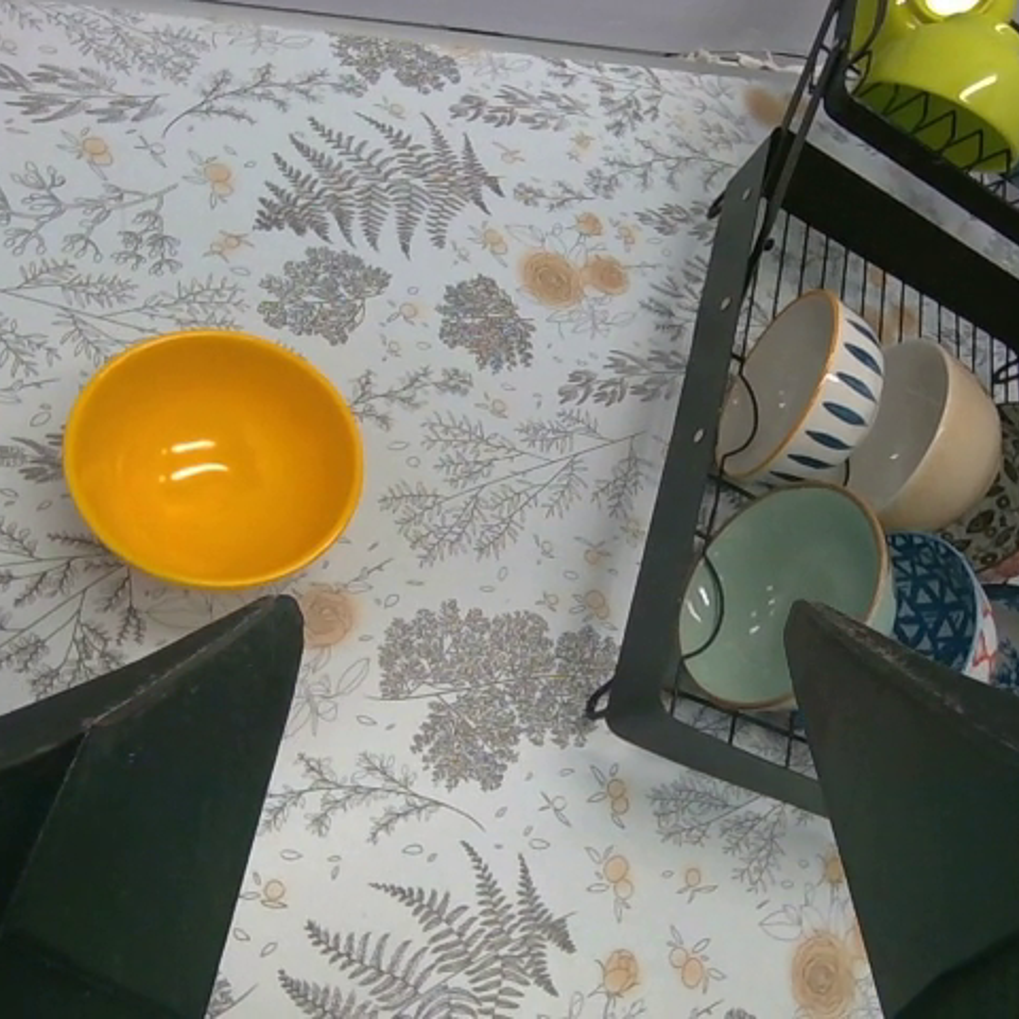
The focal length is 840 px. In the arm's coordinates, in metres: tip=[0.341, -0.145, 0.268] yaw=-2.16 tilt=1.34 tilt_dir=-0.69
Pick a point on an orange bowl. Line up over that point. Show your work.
Orange bowl: pixel (213, 455)
Spot straight below the gripper: (306, 781)
Gap right in the picture ≈ -0.061 m
Gap up in the picture ≈ 0.128 m
Picture right, in the arm's axes = (cos(yaw), sin(yaw)) = (cos(-2.16), sin(-2.16)) = (-0.556, -0.831)
Picture up, in the arm's axes = (-sin(yaw), cos(yaw)) = (0.831, -0.556)
Move = gap right · picture right + gap up · picture up = -0.061 · (-0.556, -0.831) + 0.128 · (0.831, -0.556) = (0.140, -0.020) m
Target = tip + move = (0.341, -0.145) + (0.140, -0.020) = (0.481, -0.165) m
Length of the move = √(0.140² + (-0.020)²) = 0.141 m
Lined up to begin with (within 0.02 m)? 0.141 ≥ 0.02, so no
